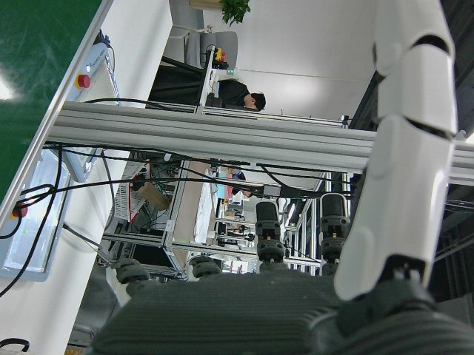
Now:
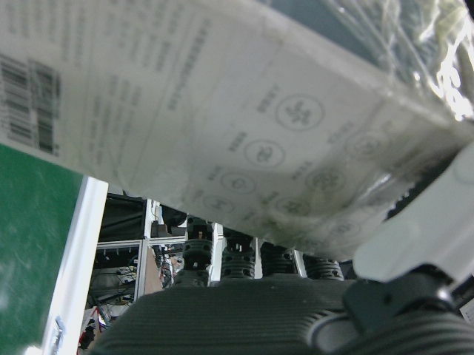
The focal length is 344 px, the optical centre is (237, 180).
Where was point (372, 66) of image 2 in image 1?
out of view
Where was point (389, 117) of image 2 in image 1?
out of view
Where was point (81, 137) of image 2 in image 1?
out of view
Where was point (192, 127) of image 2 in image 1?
out of view
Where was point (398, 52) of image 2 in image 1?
out of view
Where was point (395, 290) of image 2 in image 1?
on the gripper
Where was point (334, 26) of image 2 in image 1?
out of view
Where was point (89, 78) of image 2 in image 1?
out of view
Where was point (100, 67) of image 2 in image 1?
out of view
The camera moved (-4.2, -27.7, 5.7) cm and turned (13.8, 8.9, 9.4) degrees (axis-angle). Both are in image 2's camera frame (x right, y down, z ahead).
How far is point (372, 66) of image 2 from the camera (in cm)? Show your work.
In image 1: out of view, so can't triangulate
Estimated depth ≈ 8.3 cm
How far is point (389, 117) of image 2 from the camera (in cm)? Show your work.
In image 1: out of view, so can't triangulate
Estimated depth ≈ 8.7 cm
